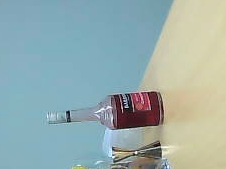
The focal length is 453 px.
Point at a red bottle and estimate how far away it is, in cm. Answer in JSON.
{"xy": [118, 110], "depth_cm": 113.1}
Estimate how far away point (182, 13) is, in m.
0.906
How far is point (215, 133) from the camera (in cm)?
79.5
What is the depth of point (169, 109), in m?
1.082
